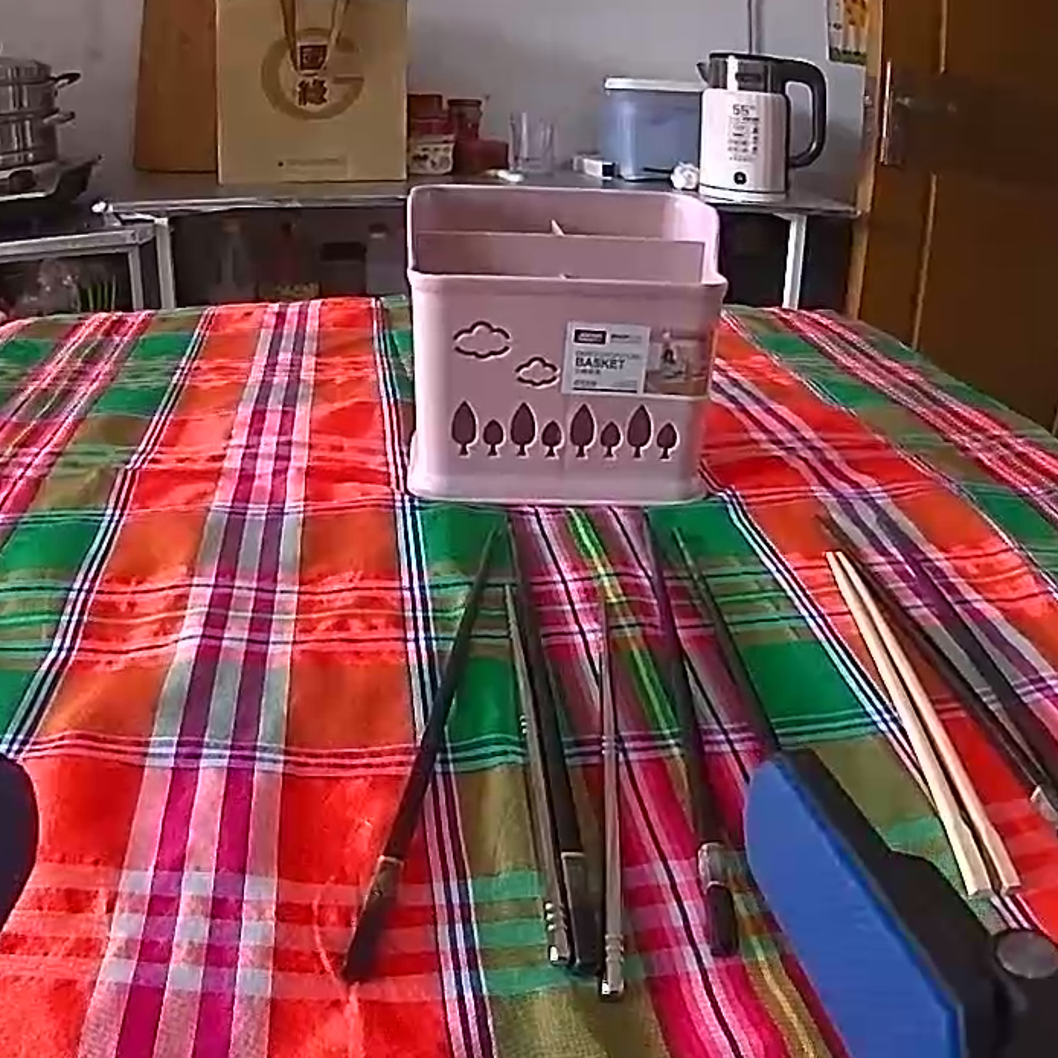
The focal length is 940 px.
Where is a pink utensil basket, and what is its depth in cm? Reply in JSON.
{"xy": [561, 314], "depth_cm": 41.0}
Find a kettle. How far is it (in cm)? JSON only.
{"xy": [749, 121], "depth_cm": 129.5}
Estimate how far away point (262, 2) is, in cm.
132.7
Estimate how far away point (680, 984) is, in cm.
20.3
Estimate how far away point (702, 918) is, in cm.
22.2
